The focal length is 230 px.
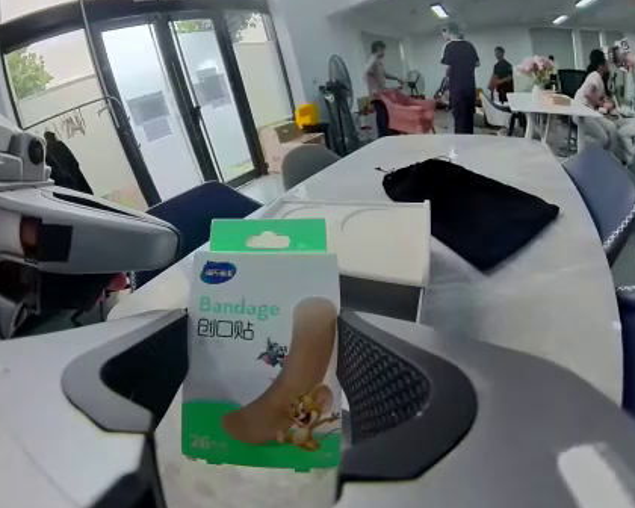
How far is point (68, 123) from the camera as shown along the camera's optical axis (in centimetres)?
107.1

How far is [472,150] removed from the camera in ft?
2.03

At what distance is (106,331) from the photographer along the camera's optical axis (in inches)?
2.46

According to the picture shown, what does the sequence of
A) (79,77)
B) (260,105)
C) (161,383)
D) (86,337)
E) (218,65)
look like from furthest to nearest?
(260,105)
(218,65)
(79,77)
(161,383)
(86,337)

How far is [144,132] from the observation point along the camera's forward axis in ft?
5.58

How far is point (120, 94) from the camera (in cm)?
135.3

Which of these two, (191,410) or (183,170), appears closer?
(191,410)

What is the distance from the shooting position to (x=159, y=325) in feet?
0.27

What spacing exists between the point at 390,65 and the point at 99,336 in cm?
599.5

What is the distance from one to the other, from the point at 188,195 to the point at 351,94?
3.11 m

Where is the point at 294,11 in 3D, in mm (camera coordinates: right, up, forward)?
(-141, 3465, 2173)

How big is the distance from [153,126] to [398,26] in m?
5.40

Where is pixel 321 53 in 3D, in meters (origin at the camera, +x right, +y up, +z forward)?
(0.217, 3.131, 2.808)

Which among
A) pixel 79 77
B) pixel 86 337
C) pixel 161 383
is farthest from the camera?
pixel 79 77

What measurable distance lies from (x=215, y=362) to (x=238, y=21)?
3691 mm

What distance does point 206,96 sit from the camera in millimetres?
2058

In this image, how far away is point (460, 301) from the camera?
0.27m

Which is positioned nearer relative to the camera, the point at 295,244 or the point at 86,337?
the point at 86,337

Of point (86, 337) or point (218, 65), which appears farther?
point (218, 65)

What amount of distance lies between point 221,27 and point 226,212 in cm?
300.4

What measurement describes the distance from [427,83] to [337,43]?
2.58m

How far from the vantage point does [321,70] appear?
292.8 cm

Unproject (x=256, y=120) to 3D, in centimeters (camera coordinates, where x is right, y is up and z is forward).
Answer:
(-80.0, 184.3, 271.7)
